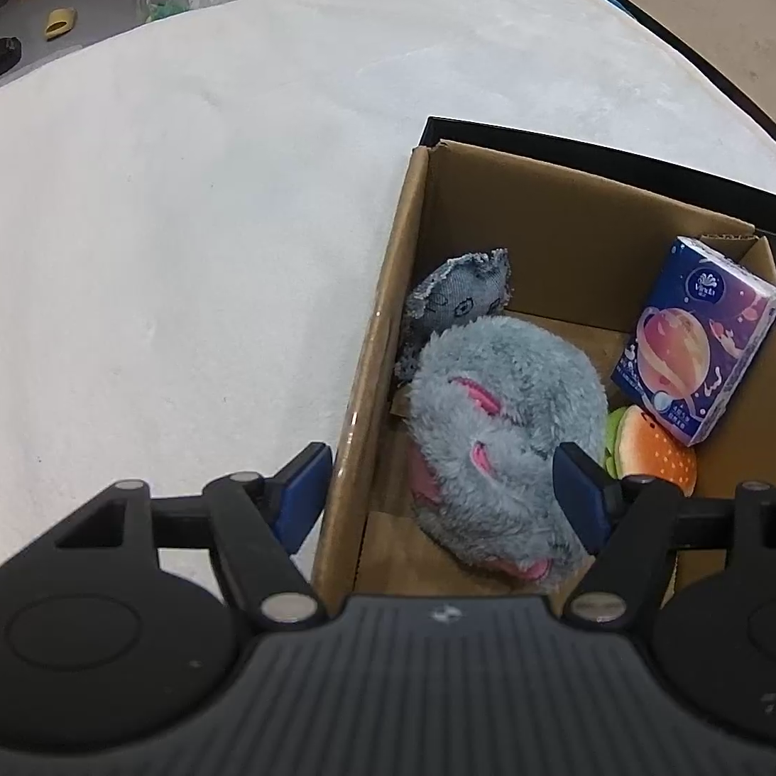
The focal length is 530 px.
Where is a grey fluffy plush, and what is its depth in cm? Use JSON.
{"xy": [504, 517], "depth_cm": 15.7}
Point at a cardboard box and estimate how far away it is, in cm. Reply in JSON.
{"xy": [586, 242], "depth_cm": 22.0}
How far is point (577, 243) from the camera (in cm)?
22.2
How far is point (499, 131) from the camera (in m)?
0.310
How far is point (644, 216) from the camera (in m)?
0.204
